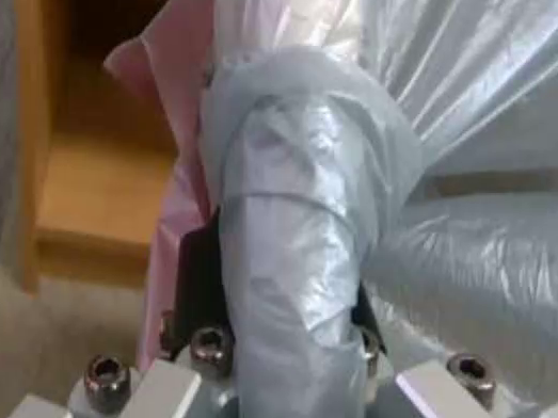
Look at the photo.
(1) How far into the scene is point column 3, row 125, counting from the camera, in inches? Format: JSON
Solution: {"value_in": 22.0}
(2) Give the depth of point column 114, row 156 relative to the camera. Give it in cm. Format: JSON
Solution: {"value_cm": 49.2}
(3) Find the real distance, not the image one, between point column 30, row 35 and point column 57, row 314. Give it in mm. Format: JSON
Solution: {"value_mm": 214}
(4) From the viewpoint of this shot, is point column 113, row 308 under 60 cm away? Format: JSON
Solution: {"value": true}
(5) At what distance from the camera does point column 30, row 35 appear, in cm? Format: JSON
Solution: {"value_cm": 32.2}
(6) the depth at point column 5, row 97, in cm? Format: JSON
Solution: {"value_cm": 58.3}
